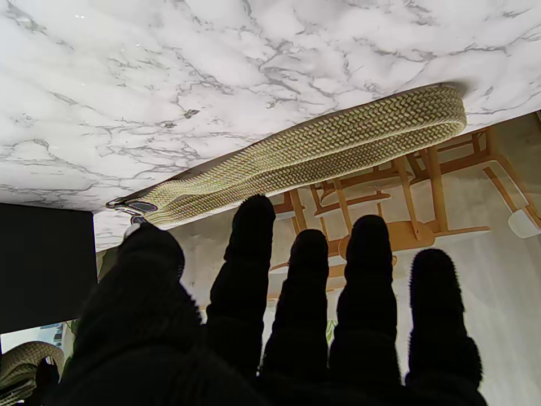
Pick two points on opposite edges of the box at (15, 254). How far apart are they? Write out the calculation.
Real size ~ 14.3 cm
Edges: (15, 204), (15, 330)
Size in pixels = 330 - 204 = 126 px
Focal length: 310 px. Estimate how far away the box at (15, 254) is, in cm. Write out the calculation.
Distance = focal length * real size / size in pixels = 310 * 14.3 / 126 = 35.2 cm
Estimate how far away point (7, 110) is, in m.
0.198
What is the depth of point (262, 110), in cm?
25.4
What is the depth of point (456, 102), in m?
0.263
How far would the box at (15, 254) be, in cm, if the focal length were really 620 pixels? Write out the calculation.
Distance = focal length * real size / size in pixels = 620 * 14.3 / 126 = 70.4 cm
